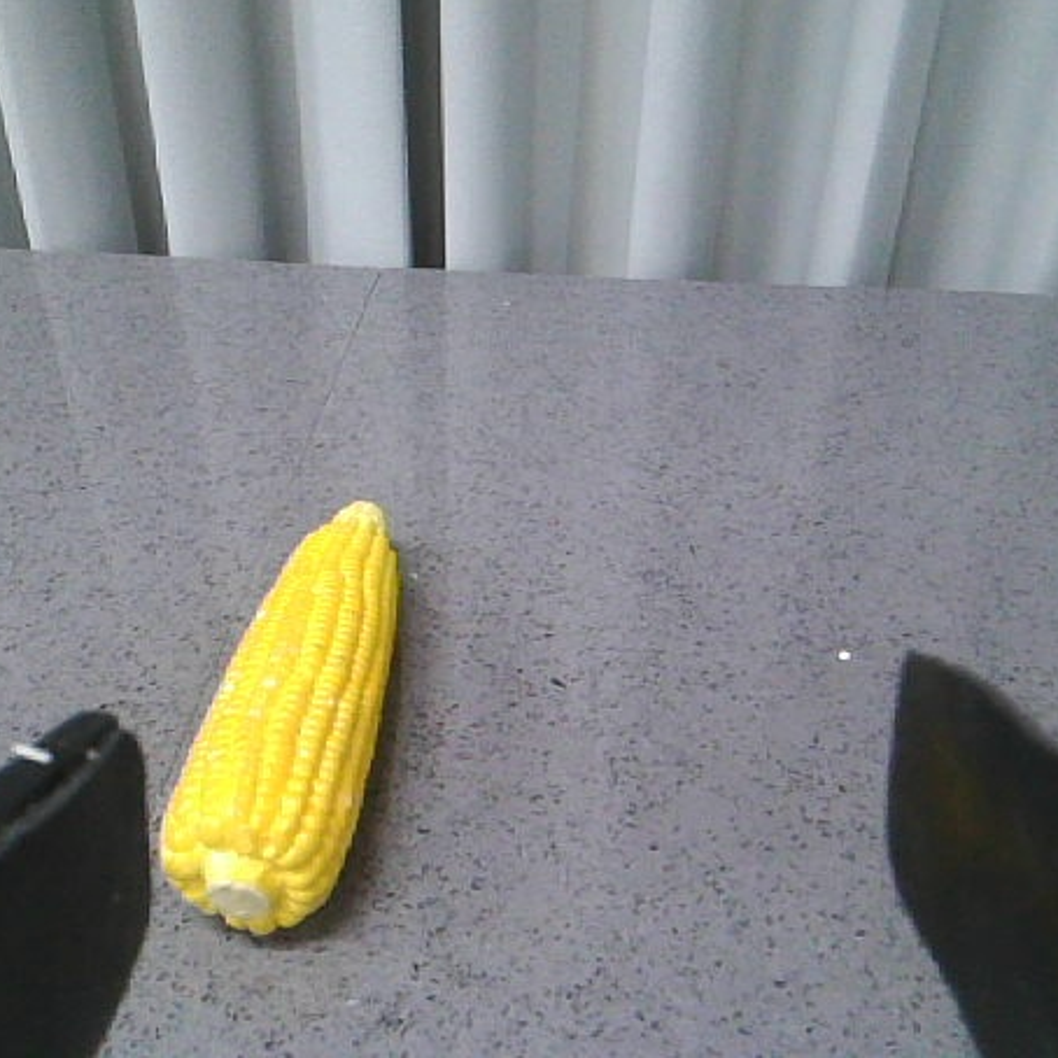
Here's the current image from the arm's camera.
To grasp the corn, the gripper must open about 48 millimetres.
The distance from the camera to the corn comes out to 302 millimetres.
